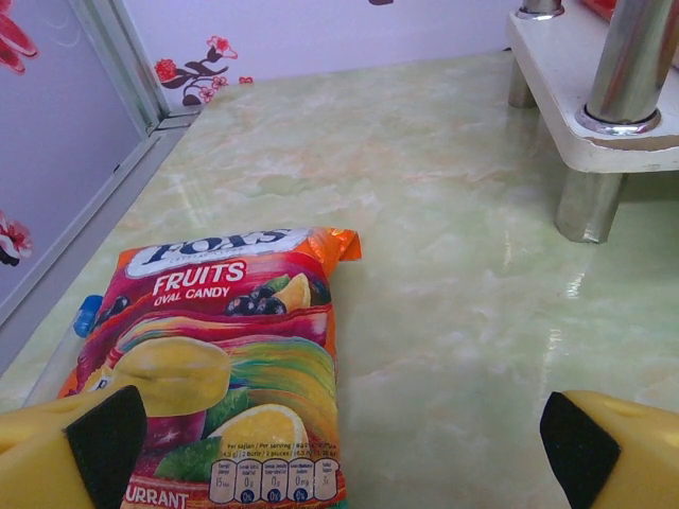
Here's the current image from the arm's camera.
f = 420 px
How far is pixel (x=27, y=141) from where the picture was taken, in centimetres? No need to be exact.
35 centimetres
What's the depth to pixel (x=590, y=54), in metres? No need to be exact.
0.23 metres
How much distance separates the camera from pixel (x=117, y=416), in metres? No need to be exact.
0.09 metres
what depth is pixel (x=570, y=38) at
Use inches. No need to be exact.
10 inches
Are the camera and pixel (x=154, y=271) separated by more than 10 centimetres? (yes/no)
yes
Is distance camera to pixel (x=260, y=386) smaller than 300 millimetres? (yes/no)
yes
